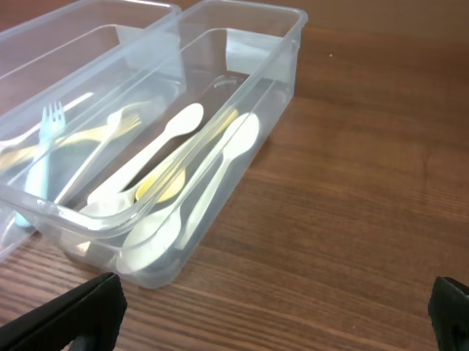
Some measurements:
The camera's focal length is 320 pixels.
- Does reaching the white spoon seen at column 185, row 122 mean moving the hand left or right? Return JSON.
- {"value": "left"}
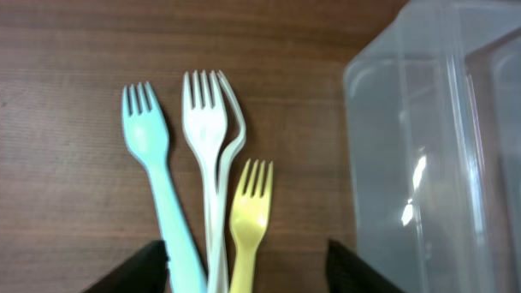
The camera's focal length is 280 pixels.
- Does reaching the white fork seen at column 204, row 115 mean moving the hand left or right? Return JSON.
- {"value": "left"}
